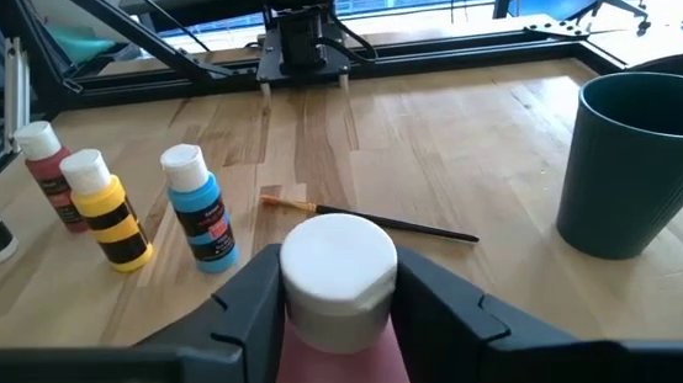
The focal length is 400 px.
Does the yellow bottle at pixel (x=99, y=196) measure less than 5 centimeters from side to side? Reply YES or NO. YES
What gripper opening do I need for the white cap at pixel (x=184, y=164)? 2.5 centimeters
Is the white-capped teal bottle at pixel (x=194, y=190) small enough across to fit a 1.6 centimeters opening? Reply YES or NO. NO
